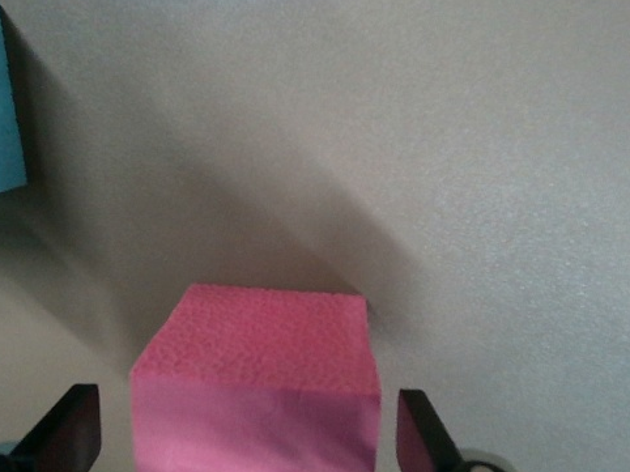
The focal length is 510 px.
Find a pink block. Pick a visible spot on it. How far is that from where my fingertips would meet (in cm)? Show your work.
Where the fingertips would meet: pixel (249, 415), depth ≈ 16.4 cm
Pink block: pixel (255, 385), depth ≈ 11.8 cm
Ahead = object depth - fingertip depth = 11.8 - 16.4 = -4.6 cm
Right of the fingertips ≈ 0.4 cm
Down from the fingertips ≈ -2.5 cm
Total distance = √(ahead² + right² + down²) = √((-4.6)² + 0.4² + (-2.5)²) = 5.3 cm
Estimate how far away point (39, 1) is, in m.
0.159
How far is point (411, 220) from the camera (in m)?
0.164
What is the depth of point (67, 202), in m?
0.175
